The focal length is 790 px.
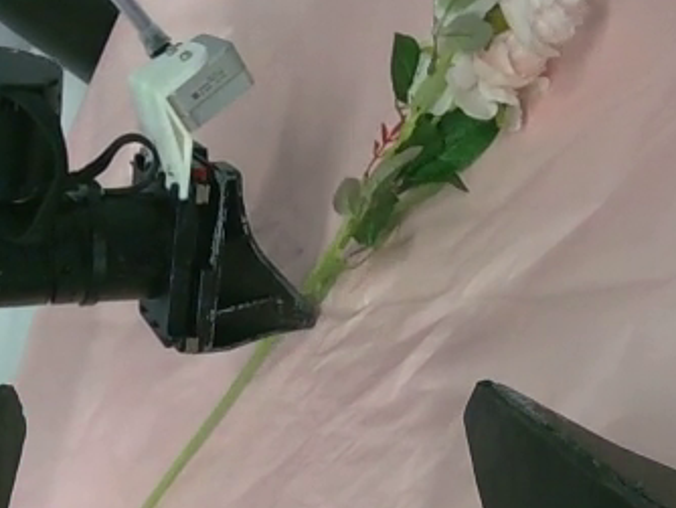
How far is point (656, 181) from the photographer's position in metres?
0.361

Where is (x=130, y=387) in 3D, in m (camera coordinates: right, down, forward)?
(-0.151, 0.097, 0.560)

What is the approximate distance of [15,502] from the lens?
0.586 meters

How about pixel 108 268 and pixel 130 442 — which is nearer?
pixel 108 268

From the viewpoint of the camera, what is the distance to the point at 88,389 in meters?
0.592

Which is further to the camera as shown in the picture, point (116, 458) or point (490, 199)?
point (116, 458)

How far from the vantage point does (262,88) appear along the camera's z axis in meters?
0.589

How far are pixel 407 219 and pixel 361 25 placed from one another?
0.168 metres

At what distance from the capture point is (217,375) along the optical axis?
0.501m

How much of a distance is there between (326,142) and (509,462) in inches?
16.04

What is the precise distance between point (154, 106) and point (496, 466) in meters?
0.274

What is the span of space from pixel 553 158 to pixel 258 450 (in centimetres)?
22.3

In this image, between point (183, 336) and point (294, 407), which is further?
point (294, 407)

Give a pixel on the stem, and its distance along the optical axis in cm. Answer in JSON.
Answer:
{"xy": [199, 432], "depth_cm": 48.4}

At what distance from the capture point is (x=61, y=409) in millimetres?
598

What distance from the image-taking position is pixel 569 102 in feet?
1.342

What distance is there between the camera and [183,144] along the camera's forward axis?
1.194 ft

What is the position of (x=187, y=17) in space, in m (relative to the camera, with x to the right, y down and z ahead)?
(-0.119, -0.185, 0.626)
